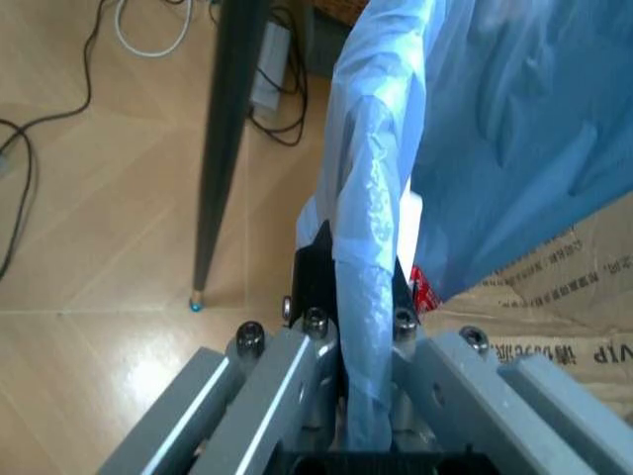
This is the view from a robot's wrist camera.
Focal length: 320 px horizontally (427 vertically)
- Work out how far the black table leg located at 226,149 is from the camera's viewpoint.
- 38.8 cm
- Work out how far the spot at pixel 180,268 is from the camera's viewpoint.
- 76.4 cm
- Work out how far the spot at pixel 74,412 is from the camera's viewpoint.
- 63.3 cm
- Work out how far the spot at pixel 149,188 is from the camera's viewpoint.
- 79.6 cm
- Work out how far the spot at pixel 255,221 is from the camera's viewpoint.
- 85.3 cm
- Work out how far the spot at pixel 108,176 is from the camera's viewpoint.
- 77.6 cm
